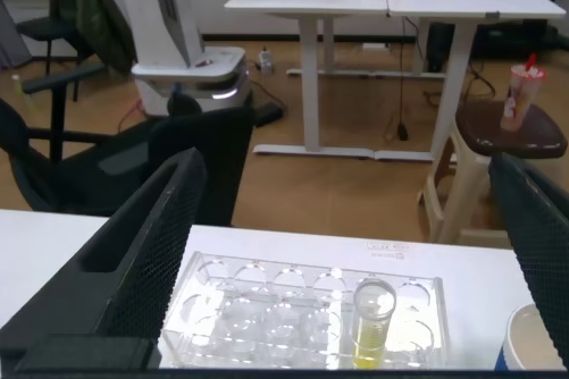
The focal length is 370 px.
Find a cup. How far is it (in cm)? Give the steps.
Position in the image: (525, 82)
Opposite edges: (517, 129), (529, 69)
Apparent size = √((529 − 517)² + (129 − 69)²) = 61 px
Real size ≈ 17.5 cm
Depth = focal length × real size ÷ apparent size = 370 × 17.5 ÷ 61 = 106.1 cm
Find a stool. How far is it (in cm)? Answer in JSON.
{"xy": [535, 144], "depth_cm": 104.1}
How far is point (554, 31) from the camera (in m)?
2.638
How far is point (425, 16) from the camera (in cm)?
125.9
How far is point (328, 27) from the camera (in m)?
2.336
